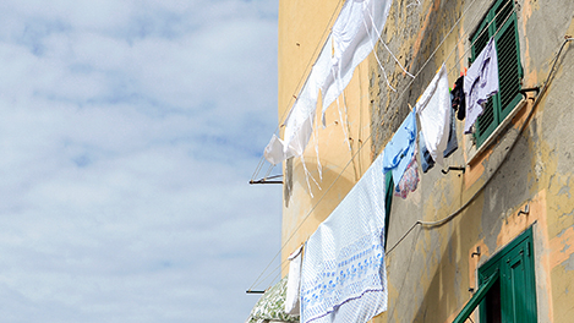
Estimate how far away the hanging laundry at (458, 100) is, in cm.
816.4
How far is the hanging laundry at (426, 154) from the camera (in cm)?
871.1
